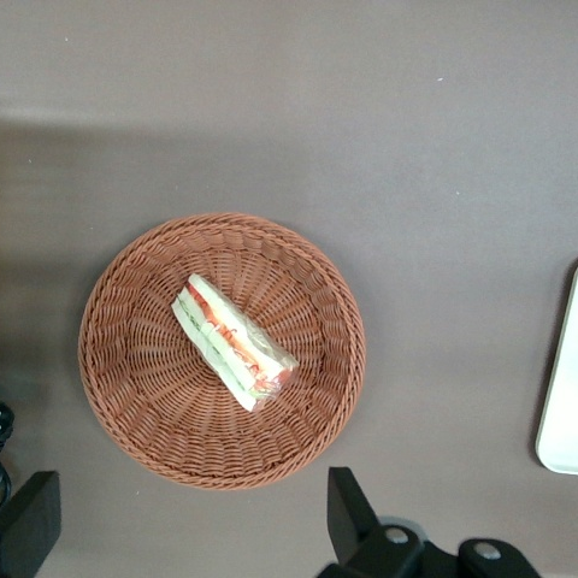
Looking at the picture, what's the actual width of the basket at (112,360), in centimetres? approx. 29.3 cm
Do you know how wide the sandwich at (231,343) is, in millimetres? approx. 61 mm
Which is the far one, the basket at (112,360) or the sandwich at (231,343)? the basket
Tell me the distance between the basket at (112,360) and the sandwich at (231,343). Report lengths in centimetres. approx. 15.5 cm
